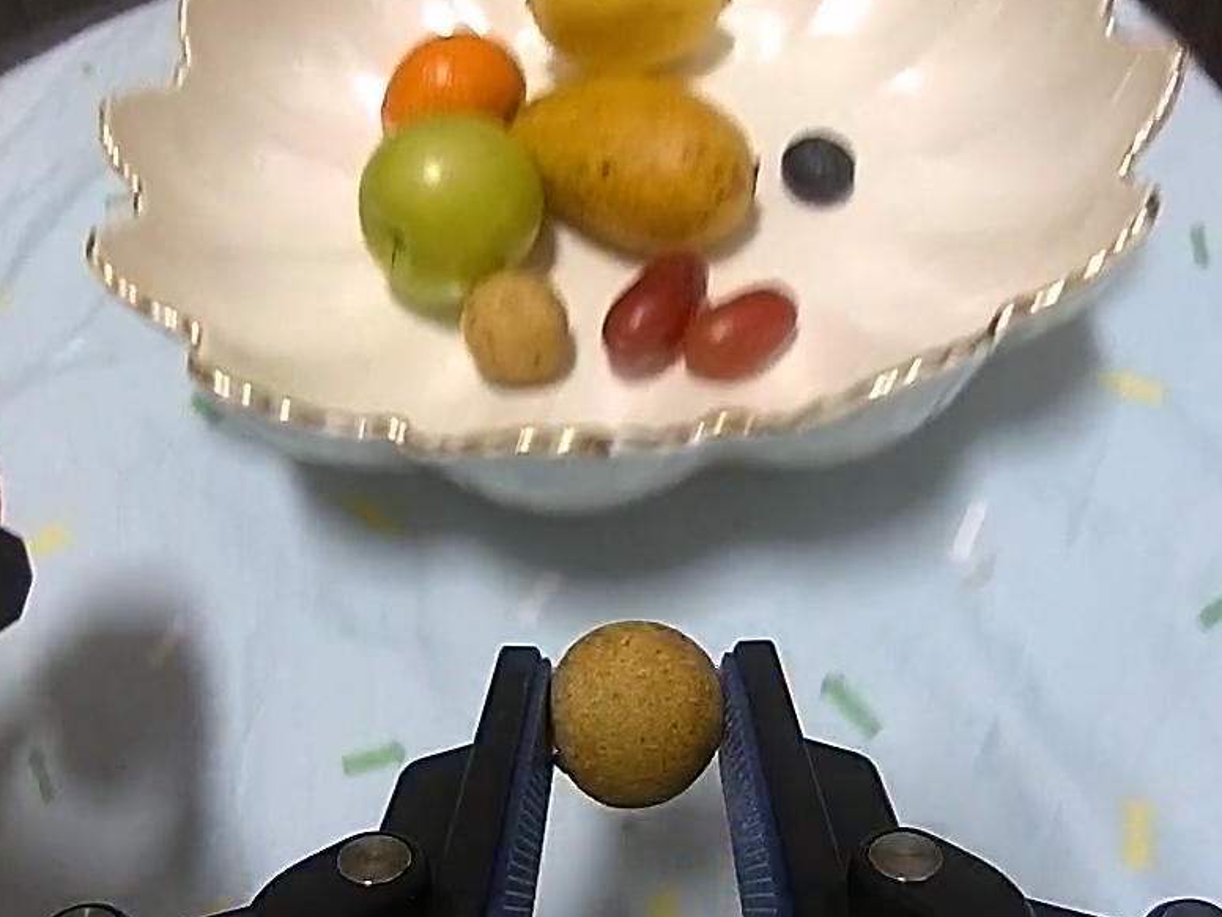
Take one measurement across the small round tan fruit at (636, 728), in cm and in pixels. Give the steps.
True span ≈ 2.3 cm
Endpoints: (636, 621), (636, 809)
Apparent span = 809 - 621 = 188 px
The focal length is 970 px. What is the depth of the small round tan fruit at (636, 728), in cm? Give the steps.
Depth = focal length · true span / apparent span = 970 · 2.3 / 188 = 11.9 cm
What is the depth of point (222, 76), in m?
0.27
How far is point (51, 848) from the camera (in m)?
0.19
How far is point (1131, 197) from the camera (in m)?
0.18
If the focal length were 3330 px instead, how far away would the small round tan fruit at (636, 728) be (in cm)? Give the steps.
Depth = focal length · true span / apparent span = 3330 · 2.3 / 188 = 40.7 cm
